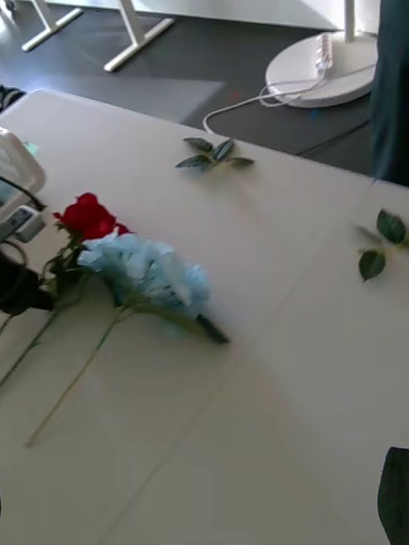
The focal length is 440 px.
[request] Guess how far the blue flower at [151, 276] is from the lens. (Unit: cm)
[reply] That's 50.0 cm.
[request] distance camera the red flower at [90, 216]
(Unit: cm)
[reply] Depth: 61.5 cm.
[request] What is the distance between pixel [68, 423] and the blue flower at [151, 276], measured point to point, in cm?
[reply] 19.7 cm
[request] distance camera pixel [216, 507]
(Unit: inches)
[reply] The depth is 16.5 in.
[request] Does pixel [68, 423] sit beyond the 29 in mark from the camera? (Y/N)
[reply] N
